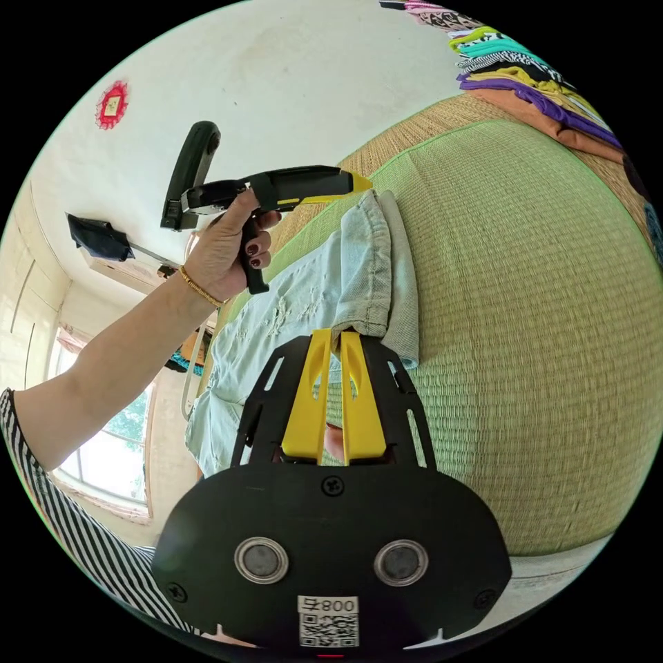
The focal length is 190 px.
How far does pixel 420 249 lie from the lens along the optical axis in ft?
0.50

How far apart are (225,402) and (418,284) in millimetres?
425

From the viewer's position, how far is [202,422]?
0.51m

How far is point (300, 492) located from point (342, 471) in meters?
0.01

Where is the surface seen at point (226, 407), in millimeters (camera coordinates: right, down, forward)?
(-224, 148, 358)

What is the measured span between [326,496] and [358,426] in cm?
2.9

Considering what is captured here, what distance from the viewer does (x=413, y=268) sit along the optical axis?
13.8cm

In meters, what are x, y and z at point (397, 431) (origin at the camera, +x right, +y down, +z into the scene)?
(0.024, 0.034, 0.064)

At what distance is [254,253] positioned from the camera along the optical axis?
178 mm

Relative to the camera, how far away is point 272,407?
0.234ft

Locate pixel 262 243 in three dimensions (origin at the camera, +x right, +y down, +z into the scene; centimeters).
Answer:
(-7.2, -9.5, 17.5)

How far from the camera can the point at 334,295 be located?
21.5cm

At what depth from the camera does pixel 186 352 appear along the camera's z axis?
1790 millimetres

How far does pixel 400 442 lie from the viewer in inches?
2.38

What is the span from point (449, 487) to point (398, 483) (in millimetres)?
17

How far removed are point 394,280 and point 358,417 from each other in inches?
4.30

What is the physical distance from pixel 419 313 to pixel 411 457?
102 mm

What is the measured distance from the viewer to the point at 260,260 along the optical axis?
0.603 feet
